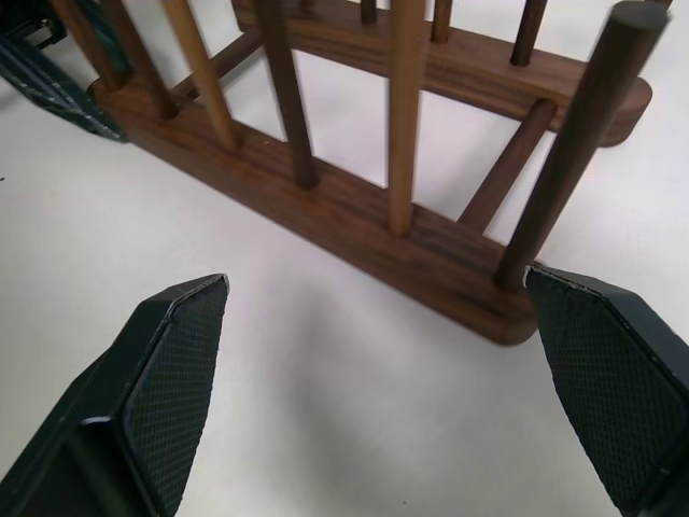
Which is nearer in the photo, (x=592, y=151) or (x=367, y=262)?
(x=592, y=151)

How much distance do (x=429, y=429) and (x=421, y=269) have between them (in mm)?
47

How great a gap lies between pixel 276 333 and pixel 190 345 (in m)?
0.06

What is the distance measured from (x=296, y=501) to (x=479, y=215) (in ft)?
0.34

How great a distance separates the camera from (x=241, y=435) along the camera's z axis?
12.0 centimetres

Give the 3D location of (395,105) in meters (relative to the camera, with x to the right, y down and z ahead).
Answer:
(0.014, -0.038, 0.105)

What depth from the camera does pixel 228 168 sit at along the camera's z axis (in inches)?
6.48

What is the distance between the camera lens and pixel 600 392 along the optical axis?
72mm

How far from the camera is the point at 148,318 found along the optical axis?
7.1 centimetres

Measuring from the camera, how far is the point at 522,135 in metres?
0.17

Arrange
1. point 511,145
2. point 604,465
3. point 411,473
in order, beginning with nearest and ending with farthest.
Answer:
1. point 604,465
2. point 411,473
3. point 511,145

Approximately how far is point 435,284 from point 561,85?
11.3cm

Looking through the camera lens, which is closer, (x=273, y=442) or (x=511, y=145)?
(x=273, y=442)

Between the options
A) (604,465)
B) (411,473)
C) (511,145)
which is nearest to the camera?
(604,465)

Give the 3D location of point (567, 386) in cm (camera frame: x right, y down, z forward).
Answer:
(4.5, 2.5, 8.2)

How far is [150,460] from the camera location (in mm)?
61

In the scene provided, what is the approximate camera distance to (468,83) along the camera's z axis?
19.2 centimetres

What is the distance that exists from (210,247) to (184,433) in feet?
0.32

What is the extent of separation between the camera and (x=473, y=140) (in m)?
0.19

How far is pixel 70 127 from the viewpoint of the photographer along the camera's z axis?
0.689 feet

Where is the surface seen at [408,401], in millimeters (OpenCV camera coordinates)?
(20, 41, 122)

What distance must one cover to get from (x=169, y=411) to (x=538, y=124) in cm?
17.2
